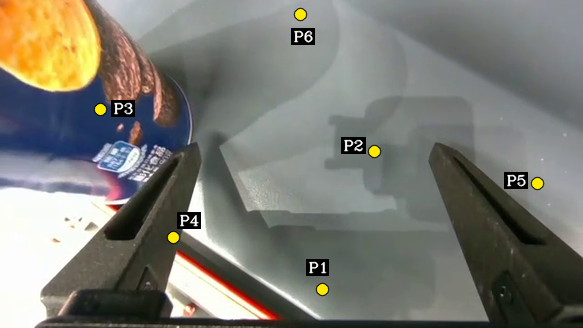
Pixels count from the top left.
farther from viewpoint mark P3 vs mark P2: Mark P2
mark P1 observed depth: 12 cm
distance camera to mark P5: 13 cm
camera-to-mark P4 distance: 10 cm
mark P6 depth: 15 cm
